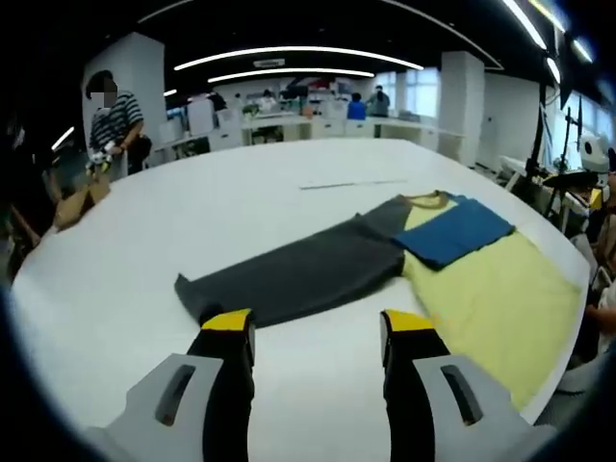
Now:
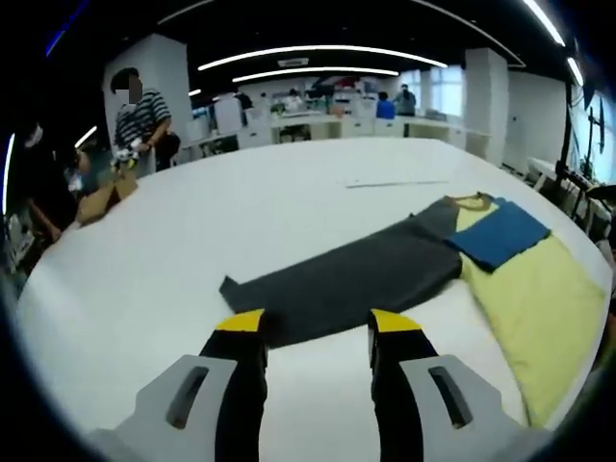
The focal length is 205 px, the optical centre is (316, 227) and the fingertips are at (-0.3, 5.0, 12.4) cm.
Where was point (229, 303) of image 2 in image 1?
[182, 299]
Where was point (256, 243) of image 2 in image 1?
[210, 243]
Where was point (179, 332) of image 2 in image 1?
[144, 332]
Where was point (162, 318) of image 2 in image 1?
[127, 315]
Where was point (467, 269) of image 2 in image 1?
[409, 266]
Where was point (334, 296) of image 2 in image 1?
[271, 293]
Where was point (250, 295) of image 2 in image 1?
[200, 291]
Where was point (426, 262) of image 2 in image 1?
[371, 260]
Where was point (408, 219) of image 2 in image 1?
[354, 219]
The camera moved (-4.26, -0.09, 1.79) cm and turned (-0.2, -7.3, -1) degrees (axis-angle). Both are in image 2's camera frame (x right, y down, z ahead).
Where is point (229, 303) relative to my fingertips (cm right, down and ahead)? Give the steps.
Match in image 1: (182, 299)
Lens distortion: too large to triangulate
Depth by eye ≈ 20.3 cm
Right of the camera ≈ -9.7 cm
Down from the camera ≈ 8.5 cm
From the fingertips = (right, down, depth) - fingertips = (-9.7, 8.5, 20.3) - (-0.3, 5.0, 12.4) = (-9.4, 3.5, 7.9) cm
If I closed now, would that point be between the fingertips? no
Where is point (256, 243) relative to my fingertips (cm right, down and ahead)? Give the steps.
Match in image 1: (210, 243)
Lens distortion: too large to triangulate
Depth by eye ≈ 30.8 cm
Right of the camera ≈ -9.3 cm
Down from the camera ≈ 2.5 cm
From the fingertips = (right, down, depth) - fingertips = (-9.3, 2.5, 30.8) - (-0.3, 5.0, 12.4) = (-9.0, -2.5, 18.4) cm
If I closed now, would that point be between the fingertips? no
